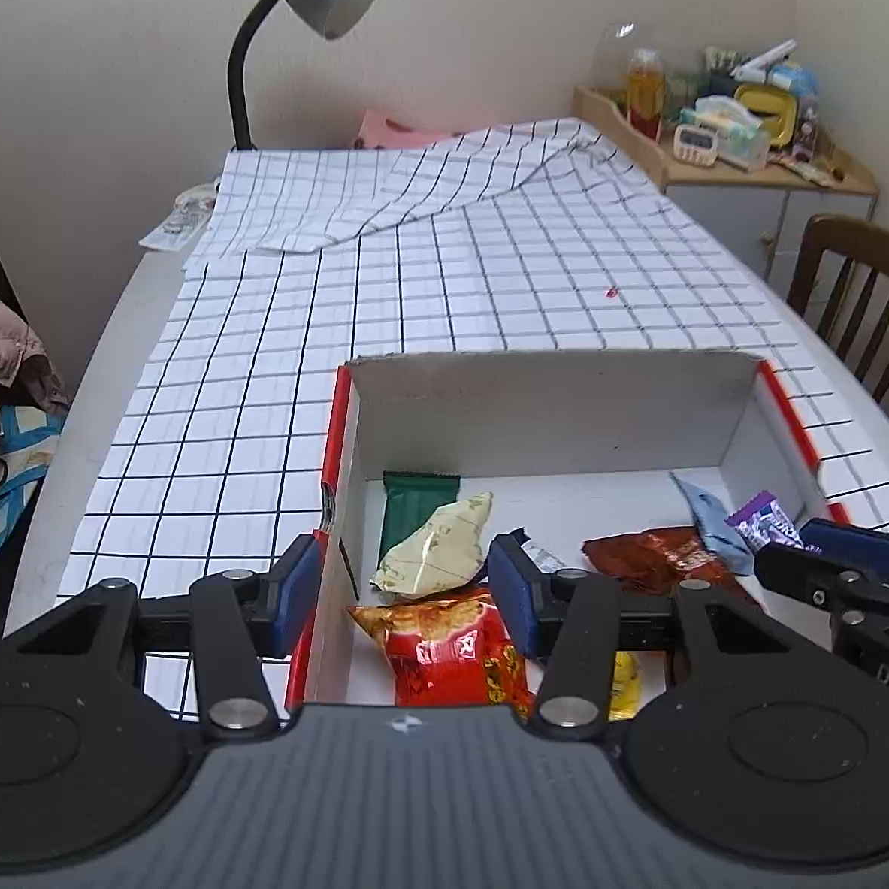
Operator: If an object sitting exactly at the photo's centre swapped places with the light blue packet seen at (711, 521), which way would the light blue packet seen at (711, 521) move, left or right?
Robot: left
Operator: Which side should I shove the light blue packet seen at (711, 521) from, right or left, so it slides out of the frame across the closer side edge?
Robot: left
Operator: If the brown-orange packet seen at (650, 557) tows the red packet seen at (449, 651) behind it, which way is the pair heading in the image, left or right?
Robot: right
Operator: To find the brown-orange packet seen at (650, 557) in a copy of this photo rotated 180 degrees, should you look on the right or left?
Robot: left
